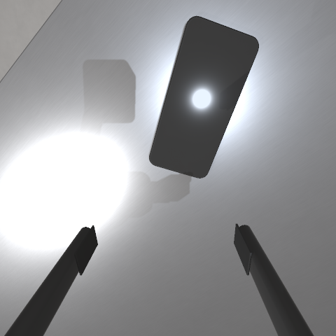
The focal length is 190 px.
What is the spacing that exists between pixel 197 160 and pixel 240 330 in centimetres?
33.4

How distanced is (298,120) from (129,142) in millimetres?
190

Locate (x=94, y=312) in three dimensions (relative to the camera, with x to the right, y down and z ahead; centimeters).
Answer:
(-12.6, 24.7, 31.8)

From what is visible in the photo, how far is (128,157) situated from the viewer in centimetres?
22.1

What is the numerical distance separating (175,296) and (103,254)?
13.8 cm

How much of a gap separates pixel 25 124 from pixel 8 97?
3.1 cm

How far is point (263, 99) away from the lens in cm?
19.7

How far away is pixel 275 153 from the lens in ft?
0.712

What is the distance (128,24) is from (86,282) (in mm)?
349

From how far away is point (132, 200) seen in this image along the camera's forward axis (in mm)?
241

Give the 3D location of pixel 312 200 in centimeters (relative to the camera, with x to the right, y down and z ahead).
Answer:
(18.5, 4.2, 23.8)

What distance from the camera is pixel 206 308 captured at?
31.1cm

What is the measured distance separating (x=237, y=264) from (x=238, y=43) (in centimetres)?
28.1

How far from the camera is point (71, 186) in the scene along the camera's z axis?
23.5 cm

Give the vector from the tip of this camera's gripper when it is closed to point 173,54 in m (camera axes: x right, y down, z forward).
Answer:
(0.007, -0.152, 0.072)

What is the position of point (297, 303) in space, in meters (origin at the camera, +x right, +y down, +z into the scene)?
(0.211, 0.221, 0.304)

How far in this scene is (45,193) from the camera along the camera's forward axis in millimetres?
238

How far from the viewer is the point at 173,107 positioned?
193 millimetres

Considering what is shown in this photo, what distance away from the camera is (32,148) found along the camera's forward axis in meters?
0.218
